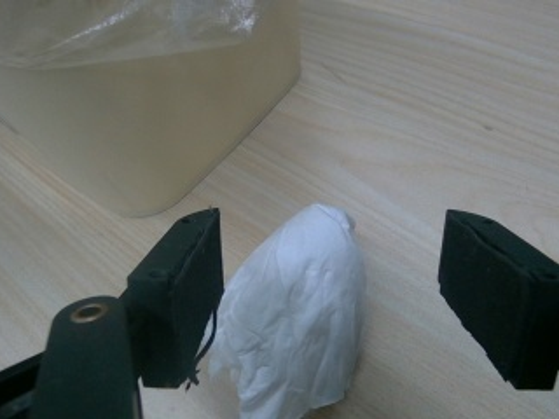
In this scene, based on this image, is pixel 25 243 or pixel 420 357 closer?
pixel 420 357

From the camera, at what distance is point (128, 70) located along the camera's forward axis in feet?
0.41

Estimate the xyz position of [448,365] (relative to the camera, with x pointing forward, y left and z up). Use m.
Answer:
(0.131, -0.060, -0.055)

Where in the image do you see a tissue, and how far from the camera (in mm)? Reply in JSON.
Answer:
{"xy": [301, 315], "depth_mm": 115}

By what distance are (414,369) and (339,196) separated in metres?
0.08

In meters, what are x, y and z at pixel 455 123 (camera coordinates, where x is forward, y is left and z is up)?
(0.190, -0.090, 0.044)

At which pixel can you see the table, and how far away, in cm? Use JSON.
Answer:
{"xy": [495, 105], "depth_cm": 19.3}

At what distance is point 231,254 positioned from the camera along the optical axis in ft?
0.55

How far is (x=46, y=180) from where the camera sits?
0.20 meters

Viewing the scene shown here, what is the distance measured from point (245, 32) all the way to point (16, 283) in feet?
0.48

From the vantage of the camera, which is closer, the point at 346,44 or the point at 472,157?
the point at 472,157

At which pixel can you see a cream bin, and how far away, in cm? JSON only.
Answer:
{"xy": [145, 114], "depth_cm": 14.2}

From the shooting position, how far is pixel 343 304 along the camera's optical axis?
119 millimetres

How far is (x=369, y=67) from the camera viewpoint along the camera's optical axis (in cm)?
22.2

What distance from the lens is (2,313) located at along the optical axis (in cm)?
16.6

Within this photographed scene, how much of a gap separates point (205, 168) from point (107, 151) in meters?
0.05

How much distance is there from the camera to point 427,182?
0.17m

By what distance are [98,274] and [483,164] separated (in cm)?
18.2

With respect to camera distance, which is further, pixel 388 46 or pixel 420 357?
pixel 388 46

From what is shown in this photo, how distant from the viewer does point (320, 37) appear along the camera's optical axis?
243 millimetres
